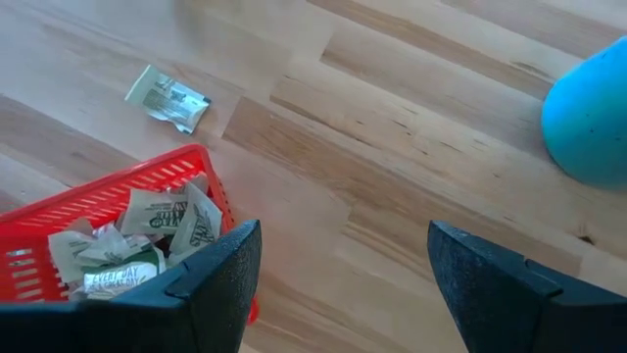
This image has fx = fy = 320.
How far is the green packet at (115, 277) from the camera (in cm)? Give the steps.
Real size ≈ 5.1 cm
Endpoints: (84, 286), (165, 263)
Size in pixels = √((165 − 84)² + (286 − 263)²) = 84 px
Depth = focal length × real size / size in pixels = 320 × 5.1 / 84 = 19.4 cm
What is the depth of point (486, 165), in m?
0.245
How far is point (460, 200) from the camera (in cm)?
24.3
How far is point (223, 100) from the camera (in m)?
0.261
